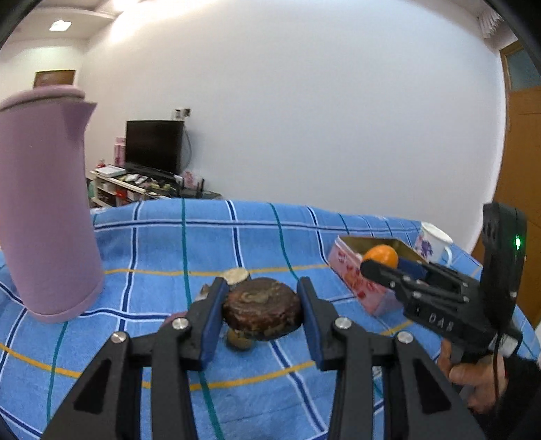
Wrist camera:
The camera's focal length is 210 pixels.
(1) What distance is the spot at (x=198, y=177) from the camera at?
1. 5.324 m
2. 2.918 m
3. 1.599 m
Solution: 3
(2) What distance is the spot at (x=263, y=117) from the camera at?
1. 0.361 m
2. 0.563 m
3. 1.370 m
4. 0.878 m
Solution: 3
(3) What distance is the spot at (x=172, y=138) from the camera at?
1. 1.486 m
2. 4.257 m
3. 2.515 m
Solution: 1
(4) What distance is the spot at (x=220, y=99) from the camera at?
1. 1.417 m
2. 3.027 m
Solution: 1
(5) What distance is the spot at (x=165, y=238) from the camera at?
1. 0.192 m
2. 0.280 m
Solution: 2
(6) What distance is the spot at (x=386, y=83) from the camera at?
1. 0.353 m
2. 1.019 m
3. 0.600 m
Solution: 2
